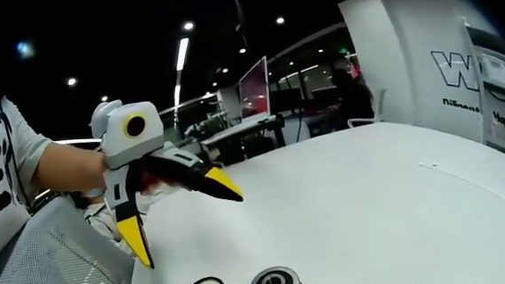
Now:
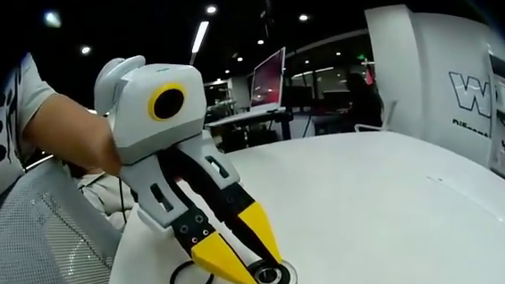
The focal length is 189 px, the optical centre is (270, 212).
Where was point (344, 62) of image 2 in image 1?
[328, 58]
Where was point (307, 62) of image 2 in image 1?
[291, 63]
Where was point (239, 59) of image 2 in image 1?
[225, 70]
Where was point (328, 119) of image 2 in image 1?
[321, 118]
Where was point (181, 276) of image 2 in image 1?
out of view
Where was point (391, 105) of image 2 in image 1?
[379, 95]
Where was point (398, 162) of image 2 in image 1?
[391, 153]
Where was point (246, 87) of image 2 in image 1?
[235, 96]
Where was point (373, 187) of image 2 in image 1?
[367, 183]
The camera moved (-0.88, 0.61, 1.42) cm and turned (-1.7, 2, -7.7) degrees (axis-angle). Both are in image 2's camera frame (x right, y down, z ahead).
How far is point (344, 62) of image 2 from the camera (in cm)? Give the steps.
Match in image 1: (328, 58)
Lens distortion: too large to triangulate
Depth: about 236.3 cm
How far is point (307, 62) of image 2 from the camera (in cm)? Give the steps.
Match in image 1: (291, 63)
Lens distortion: too large to triangulate
Depth: about 285.2 cm
